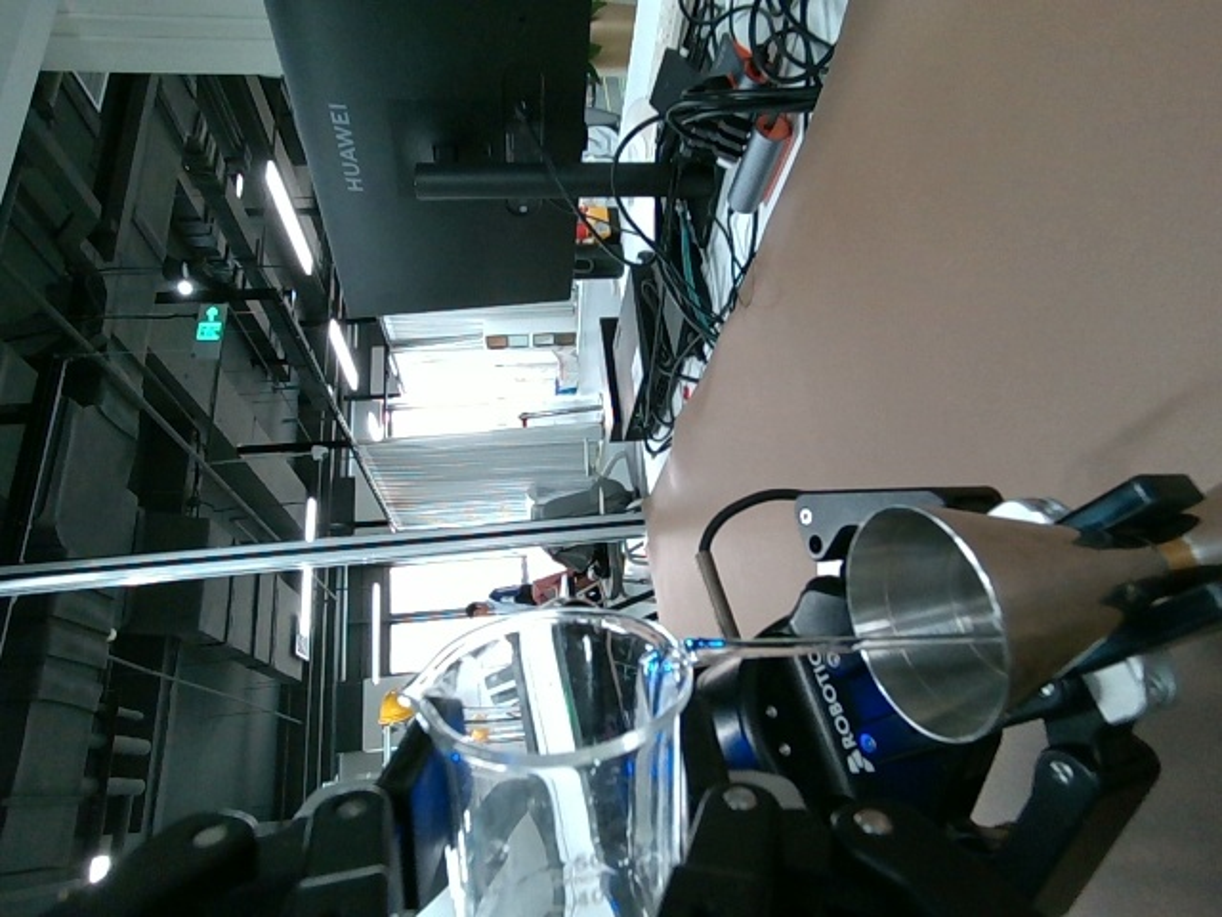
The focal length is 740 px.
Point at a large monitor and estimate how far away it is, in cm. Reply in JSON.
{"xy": [401, 85], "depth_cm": 76.7}
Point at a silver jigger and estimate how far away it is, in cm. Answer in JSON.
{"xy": [927, 572], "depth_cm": 16.3}
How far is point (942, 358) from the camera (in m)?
0.405
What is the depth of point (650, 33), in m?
1.070
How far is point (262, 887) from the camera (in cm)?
10.4
